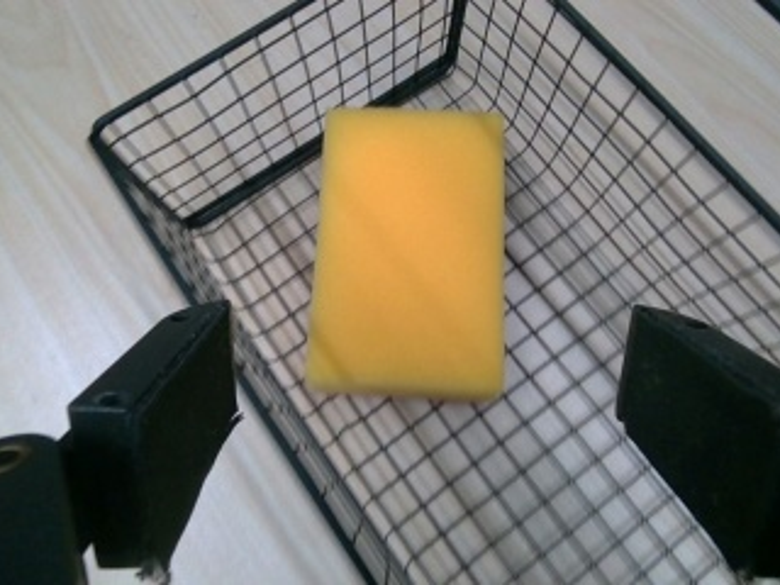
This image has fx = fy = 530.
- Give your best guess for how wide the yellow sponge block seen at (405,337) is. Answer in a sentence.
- The yellow sponge block seen at (405,337) is approximately 6.6 centimeters in width.
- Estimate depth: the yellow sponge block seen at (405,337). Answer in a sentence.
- The distance from the camera to the yellow sponge block seen at (405,337) is 18.2 centimeters.
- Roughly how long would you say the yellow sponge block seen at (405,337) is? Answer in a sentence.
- The physical length of the yellow sponge block seen at (405,337) comes to roughly 10.6 centimeters.
